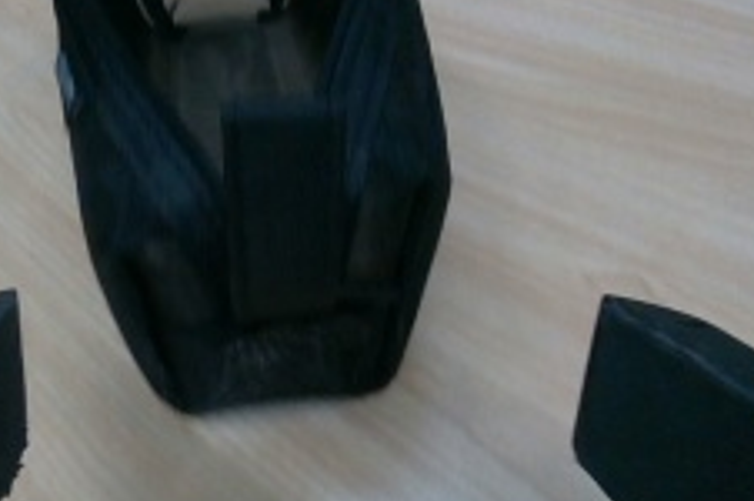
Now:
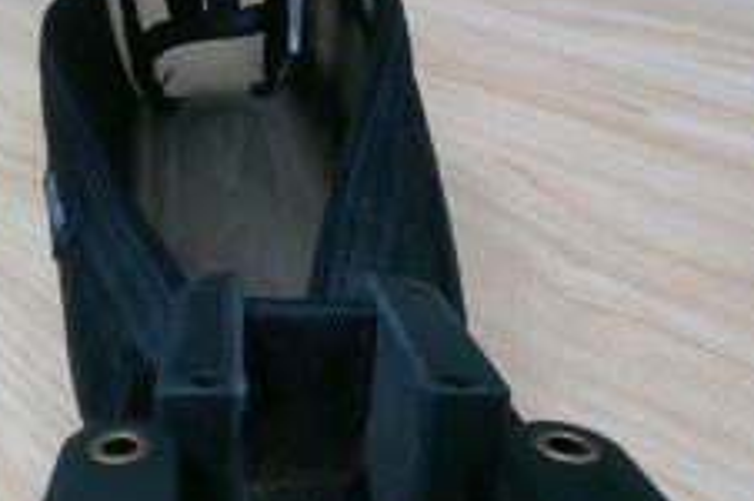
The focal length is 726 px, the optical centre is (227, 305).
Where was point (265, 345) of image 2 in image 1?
moved
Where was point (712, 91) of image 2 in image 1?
out of view
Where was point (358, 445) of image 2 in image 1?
on the gripper
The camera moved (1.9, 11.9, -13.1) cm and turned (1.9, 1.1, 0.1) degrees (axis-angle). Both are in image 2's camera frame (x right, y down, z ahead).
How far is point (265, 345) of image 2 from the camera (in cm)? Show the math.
In image 1: it moved, so can't triangulate
Estimated depth ≈ 9.4 cm
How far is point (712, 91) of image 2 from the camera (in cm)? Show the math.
In image 1: out of view, so can't triangulate
Estimated depth ≈ 26.8 cm
